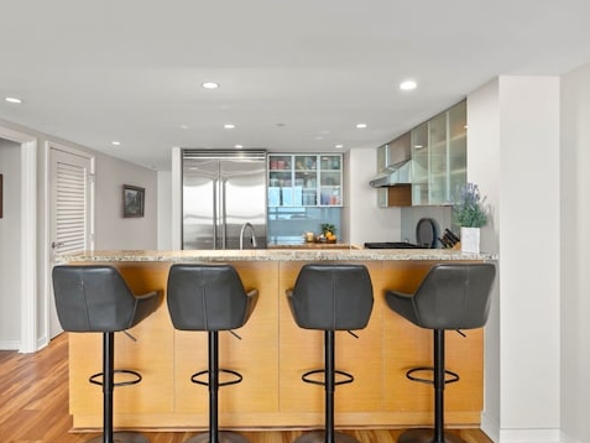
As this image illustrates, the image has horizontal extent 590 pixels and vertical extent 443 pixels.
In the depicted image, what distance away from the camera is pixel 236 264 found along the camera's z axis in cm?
248

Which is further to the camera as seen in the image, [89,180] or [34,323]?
[89,180]

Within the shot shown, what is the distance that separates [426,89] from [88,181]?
13.5 feet

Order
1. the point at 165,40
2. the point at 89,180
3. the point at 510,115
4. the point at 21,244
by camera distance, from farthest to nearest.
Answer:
the point at 89,180, the point at 21,244, the point at 510,115, the point at 165,40

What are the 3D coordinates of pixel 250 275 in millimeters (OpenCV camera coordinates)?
(-288, 339, 2481)

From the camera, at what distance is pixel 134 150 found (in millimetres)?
4968

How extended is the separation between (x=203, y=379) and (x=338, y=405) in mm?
878

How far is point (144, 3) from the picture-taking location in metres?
1.40

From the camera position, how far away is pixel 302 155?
5.40 metres

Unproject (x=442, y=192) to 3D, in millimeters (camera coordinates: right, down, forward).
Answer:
(1152, -233, 3147)

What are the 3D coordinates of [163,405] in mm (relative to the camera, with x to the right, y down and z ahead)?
(-836, 1162, 2472)

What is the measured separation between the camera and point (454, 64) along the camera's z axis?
83.5 inches

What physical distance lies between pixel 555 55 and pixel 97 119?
325 cm

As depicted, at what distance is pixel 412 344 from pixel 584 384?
0.88m

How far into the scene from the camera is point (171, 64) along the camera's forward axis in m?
2.04

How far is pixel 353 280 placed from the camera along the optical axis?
2.02m

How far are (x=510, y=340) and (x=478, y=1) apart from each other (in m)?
1.85

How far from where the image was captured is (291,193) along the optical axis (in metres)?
5.38

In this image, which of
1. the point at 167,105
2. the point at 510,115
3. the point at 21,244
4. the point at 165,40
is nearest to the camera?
the point at 165,40

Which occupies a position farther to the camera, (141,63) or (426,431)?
(426,431)

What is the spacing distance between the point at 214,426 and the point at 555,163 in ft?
8.05

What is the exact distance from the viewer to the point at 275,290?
8.20 feet

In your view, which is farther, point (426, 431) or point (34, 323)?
point (34, 323)
